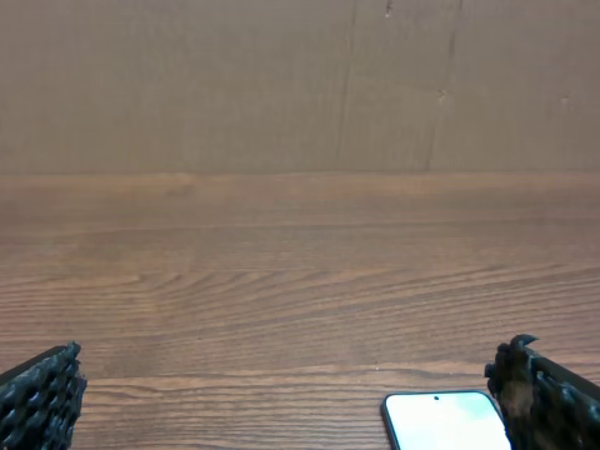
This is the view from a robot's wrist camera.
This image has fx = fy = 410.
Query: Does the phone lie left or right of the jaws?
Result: Should be right.
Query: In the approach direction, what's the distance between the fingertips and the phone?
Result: Approx. 10.8 cm.
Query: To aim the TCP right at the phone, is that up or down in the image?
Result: The gripper should go down.
